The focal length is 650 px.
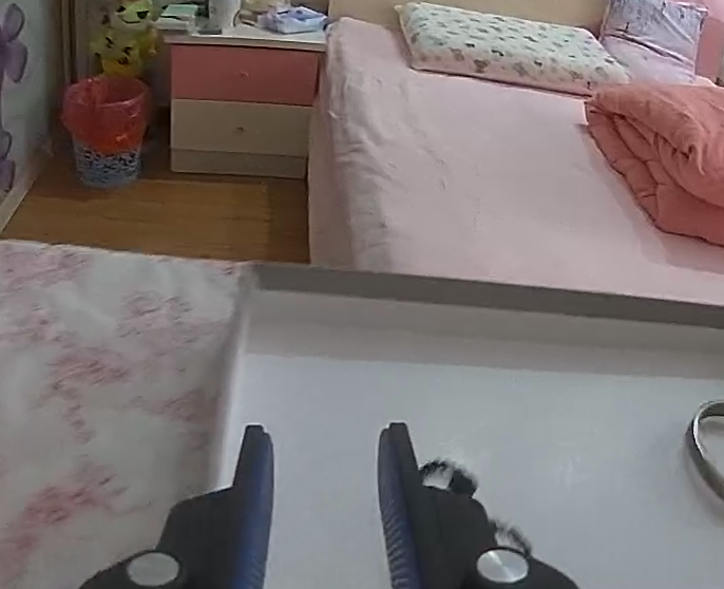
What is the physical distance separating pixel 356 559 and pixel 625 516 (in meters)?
0.116

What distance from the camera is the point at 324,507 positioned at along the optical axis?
235mm

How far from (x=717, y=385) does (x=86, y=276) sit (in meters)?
0.353

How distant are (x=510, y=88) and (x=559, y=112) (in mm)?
161

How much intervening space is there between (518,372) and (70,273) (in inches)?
9.45

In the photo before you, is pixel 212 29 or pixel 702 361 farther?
pixel 212 29

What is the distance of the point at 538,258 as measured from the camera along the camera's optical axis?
102.2 cm

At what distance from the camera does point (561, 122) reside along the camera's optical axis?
4.989 feet

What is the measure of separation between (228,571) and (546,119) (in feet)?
5.210

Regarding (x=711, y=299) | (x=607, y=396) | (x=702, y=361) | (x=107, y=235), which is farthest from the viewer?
(x=107, y=235)

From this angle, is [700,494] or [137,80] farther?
[137,80]

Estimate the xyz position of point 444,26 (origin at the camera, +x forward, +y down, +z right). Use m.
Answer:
(1.739, -0.763, 0.244)

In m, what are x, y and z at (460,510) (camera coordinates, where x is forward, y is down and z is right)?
(0.093, 0.032, 0.015)

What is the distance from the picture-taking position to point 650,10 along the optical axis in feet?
6.197

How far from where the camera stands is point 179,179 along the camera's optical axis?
192.8cm

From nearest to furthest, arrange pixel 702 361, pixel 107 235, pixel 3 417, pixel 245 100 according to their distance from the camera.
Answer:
pixel 3 417 < pixel 702 361 < pixel 107 235 < pixel 245 100

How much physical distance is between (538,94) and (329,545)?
167.0cm

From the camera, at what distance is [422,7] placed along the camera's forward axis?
1856 millimetres

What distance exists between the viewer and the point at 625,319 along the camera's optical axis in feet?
1.081

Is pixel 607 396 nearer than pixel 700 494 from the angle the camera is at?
No

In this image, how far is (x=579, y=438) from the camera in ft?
0.923

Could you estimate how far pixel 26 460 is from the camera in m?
0.227

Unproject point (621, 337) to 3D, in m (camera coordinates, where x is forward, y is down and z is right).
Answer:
(0.331, 0.023, 0.140)
